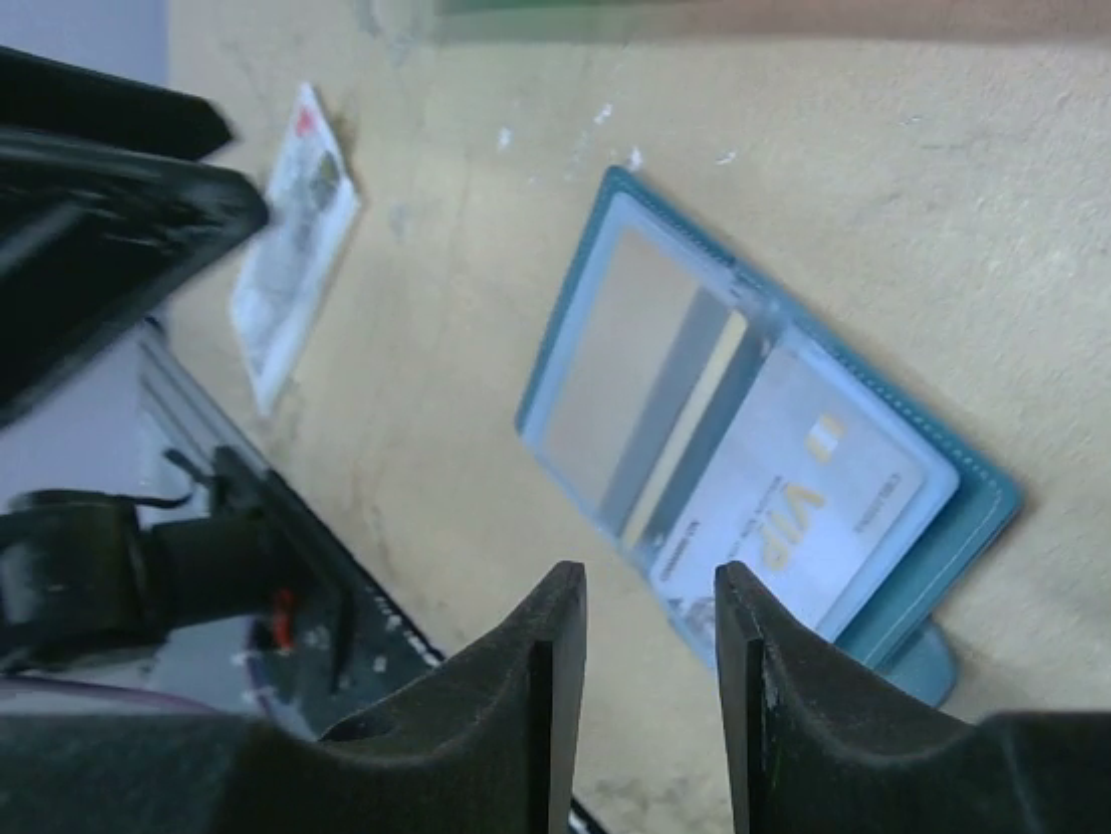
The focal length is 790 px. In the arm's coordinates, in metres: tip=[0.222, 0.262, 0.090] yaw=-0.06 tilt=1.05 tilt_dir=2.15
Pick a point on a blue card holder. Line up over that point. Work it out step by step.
Blue card holder: pixel (617, 332)
Going straight down, the gripper lands at: (844, 534)
Offset right in the image: about -0.083 m
Offset up in the image: about 0.053 m
Image right, in the arm's axes = (cos(yaw), sin(yaw)) = (cos(-0.06), sin(-0.06)) = (0.998, -0.060)
Image up, in the arm's axes = (-sin(yaw), cos(yaw)) = (0.060, 0.998)
Move = offset right * image right + offset up * image up = -0.083 * (0.998, -0.060) + 0.053 * (0.060, 0.998) = (-0.080, 0.058) m
New position = tip + move = (0.222, 0.262) + (-0.080, 0.058) = (0.142, 0.320) m
Length of the move = sqrt((-0.080)^2 + 0.058^2) = 0.099 m
Already lined up (within 0.02 m)? 0.099 >= 0.02, so no
